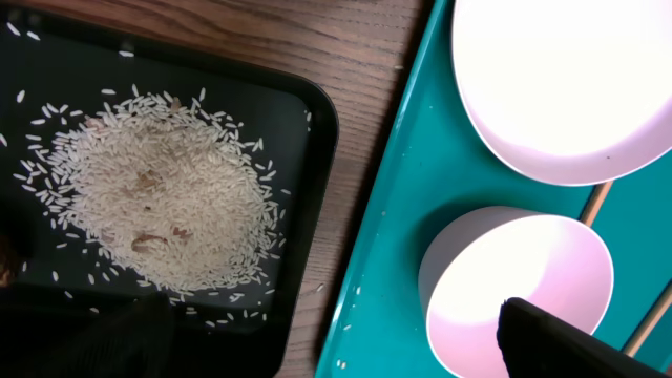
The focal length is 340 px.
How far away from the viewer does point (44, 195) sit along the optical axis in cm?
18.9

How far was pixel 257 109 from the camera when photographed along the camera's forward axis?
0.632 ft

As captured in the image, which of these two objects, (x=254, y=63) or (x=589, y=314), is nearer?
(x=254, y=63)

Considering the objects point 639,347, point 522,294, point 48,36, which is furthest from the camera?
point 639,347

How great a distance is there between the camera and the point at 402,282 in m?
0.243

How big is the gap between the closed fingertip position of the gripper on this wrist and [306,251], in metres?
0.094

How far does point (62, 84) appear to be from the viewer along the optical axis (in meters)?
0.174

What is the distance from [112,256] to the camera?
0.206 meters

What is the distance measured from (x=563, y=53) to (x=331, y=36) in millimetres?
142

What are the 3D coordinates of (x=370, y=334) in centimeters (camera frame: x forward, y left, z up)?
(25.3, -2.5, -10.7)

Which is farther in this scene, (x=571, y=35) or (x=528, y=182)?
(x=528, y=182)

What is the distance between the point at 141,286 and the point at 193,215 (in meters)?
0.065

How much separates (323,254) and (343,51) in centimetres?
12.9

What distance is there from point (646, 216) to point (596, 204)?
47mm

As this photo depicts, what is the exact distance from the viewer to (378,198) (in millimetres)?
212

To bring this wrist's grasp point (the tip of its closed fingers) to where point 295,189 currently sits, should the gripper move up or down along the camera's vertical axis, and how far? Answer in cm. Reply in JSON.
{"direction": "up", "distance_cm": 3.4}

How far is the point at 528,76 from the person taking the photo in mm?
206

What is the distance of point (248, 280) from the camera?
225 millimetres

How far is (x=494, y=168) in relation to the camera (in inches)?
8.88

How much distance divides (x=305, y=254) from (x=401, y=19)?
143 millimetres

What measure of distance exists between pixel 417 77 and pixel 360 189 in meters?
0.076

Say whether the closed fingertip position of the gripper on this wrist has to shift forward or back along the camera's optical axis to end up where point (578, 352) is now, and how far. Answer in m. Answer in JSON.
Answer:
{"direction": "back", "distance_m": 0.030}

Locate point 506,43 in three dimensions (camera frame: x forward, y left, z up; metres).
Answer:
(0.197, -0.099, 0.085)

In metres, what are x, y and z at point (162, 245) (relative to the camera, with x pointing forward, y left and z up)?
(0.201, 0.103, -0.033)

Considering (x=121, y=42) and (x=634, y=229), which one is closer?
(x=121, y=42)

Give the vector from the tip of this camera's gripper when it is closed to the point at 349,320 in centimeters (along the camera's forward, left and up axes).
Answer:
(15.1, -1.0, -6.1)

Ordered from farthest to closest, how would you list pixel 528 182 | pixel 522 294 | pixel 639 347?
1. pixel 639 347
2. pixel 522 294
3. pixel 528 182
